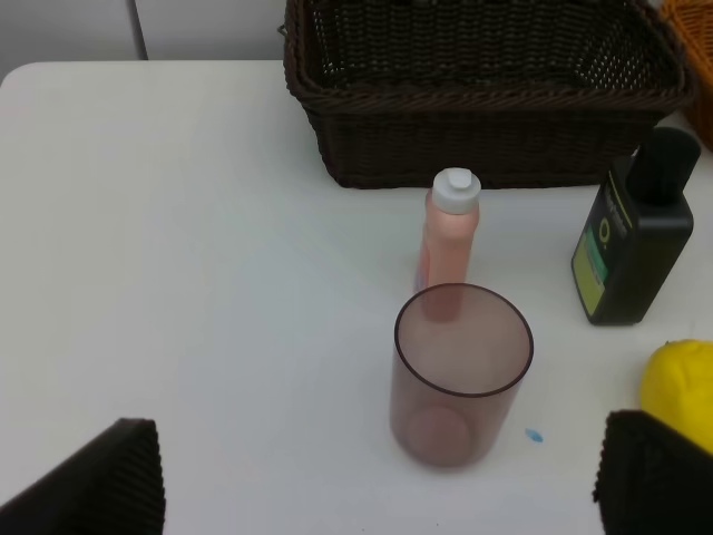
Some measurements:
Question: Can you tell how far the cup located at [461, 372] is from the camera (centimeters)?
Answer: roughly 37.3 cm

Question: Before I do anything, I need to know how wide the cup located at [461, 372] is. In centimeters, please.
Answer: roughly 6.5 cm

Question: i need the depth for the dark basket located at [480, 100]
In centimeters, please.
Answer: roughly 47.5 cm

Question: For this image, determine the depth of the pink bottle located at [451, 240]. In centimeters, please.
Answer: roughly 40.3 cm

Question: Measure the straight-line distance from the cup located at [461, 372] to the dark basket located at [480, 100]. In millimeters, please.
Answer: roughly 205 mm

